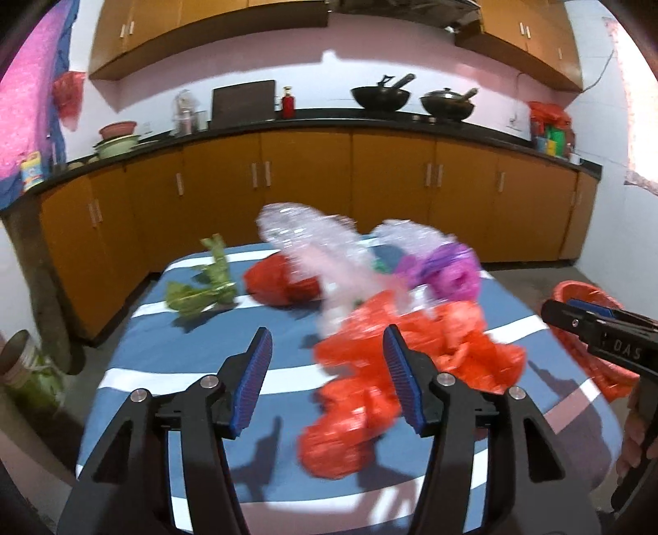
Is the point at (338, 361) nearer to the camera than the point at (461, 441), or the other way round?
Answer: the point at (461, 441)
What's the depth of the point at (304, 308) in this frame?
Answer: approximately 12.5 in
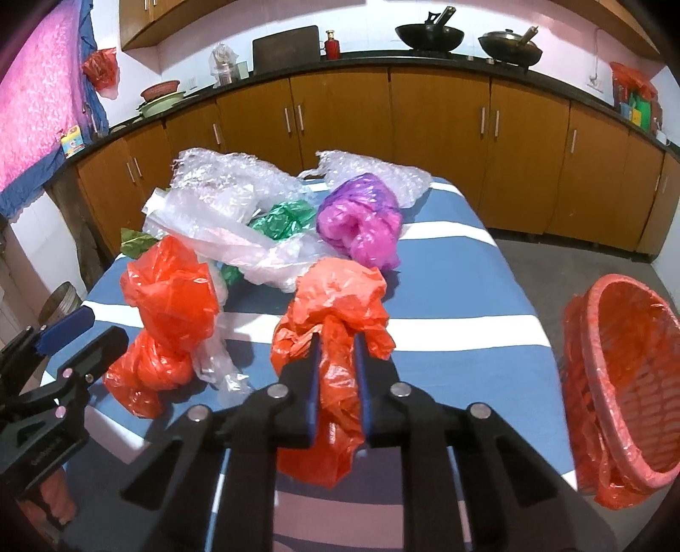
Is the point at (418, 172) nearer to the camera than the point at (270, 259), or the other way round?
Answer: the point at (270, 259)
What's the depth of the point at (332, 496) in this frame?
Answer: approximately 4.1 in
